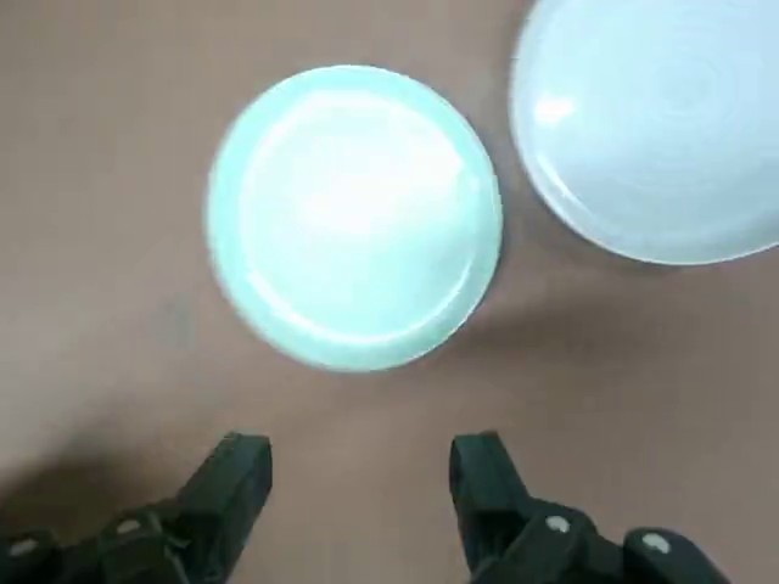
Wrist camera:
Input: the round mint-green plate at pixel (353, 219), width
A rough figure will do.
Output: The true width of the round mint-green plate at pixel (353, 219) is 19 cm.
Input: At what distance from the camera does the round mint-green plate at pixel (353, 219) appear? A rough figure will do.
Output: The z-distance from the camera to the round mint-green plate at pixel (353, 219) is 30 cm.
